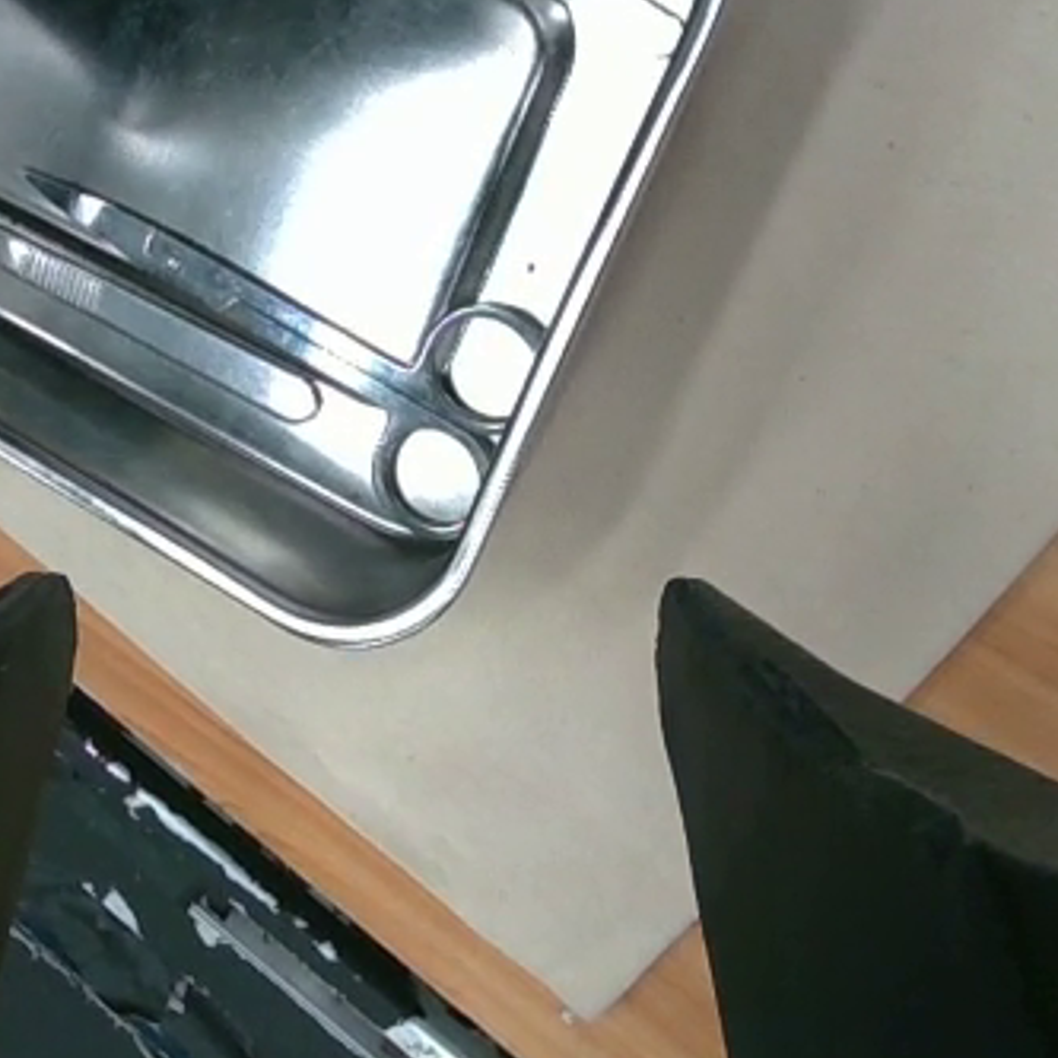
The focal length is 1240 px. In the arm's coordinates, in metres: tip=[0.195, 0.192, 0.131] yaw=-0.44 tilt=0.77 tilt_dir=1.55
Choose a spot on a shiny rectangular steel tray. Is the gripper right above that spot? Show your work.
Shiny rectangular steel tray: pixel (208, 163)
Going straight down, the gripper lands at: (587, 452)
Gap right in the image ≈ -0.087 m
Gap up in the image ≈ 0.060 m
Image right, in the arm's axes = (cos(yaw), sin(yaw)) = (cos(-0.44), sin(-0.44)) = (0.905, -0.426)
Image up, in the arm's axes = (-sin(yaw), cos(yaw)) = (0.426, 0.905)
Move = gap right × image right + gap up × image up = -0.087 × (0.905, -0.426) + 0.060 × (0.426, 0.905) = (-0.053, 0.091) m
New position = tip + move = (0.195, 0.192) + (-0.053, 0.091) = (0.142, 0.283) m
Length of the move = √((-0.053)² + 0.091²) = 0.105 m
Lined up (within 0.02 m)? 0.105 ≥ 0.02, so no
